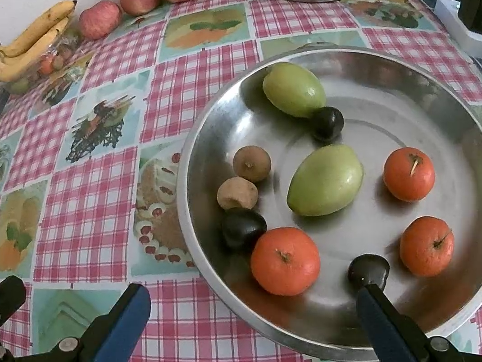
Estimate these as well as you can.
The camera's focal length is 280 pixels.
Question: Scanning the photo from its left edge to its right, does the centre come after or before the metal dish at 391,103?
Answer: before

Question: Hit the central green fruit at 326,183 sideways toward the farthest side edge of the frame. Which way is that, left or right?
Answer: left

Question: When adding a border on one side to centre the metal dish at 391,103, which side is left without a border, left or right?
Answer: left

